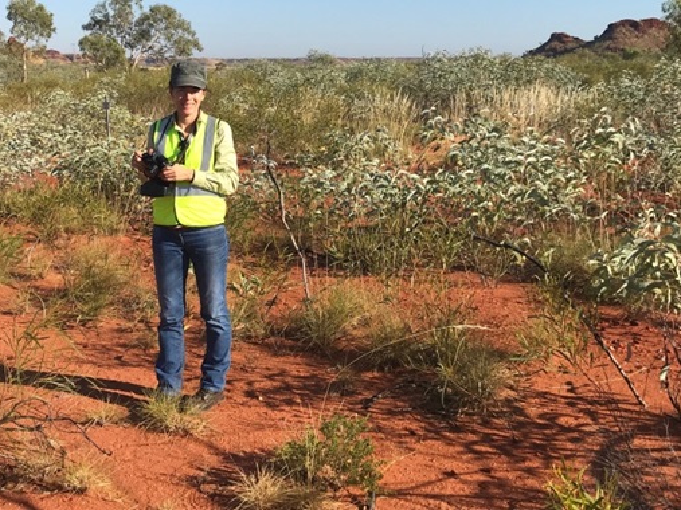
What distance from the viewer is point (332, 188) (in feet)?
19.1

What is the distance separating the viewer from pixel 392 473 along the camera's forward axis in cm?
277

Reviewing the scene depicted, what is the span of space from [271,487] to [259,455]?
0.40m

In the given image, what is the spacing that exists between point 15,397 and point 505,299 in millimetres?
3135

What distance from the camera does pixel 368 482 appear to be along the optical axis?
256cm

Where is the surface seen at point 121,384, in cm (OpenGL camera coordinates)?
(-113, -67, -348)

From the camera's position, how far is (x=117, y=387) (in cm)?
344

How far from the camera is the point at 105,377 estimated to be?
3539 mm

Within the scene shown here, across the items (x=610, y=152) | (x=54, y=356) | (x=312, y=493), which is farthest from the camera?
(x=610, y=152)

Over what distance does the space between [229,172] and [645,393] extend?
229 cm

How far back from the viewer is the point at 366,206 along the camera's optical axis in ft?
19.5

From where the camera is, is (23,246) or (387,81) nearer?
(23,246)

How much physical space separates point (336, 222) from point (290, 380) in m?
2.69

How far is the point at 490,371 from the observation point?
334cm

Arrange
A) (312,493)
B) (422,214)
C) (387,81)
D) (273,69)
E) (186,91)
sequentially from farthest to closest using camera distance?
(273,69) → (387,81) → (422,214) → (186,91) → (312,493)

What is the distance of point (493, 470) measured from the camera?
2771mm

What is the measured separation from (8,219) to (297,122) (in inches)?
192

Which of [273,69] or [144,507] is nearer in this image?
[144,507]

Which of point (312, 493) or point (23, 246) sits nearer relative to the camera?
point (312, 493)

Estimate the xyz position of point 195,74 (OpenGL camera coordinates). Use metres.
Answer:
(-0.62, 0.78, -2.91)

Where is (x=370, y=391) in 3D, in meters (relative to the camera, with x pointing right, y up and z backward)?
(0.15, -0.70, -3.52)

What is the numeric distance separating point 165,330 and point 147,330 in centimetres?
116

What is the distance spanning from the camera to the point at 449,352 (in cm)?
345
